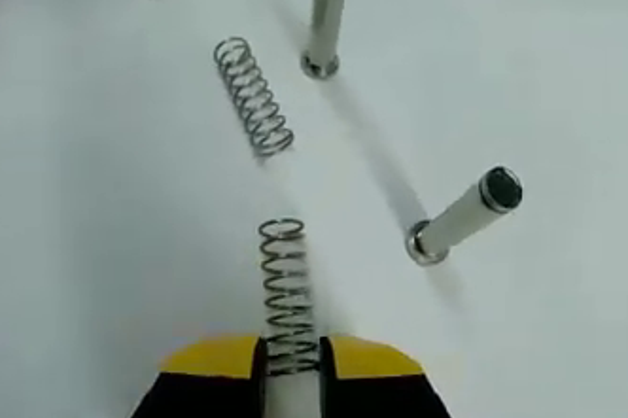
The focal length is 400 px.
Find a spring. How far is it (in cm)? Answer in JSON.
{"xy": [286, 275], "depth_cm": 13.4}
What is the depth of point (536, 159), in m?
0.152
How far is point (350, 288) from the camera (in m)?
0.132
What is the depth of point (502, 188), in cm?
8.8
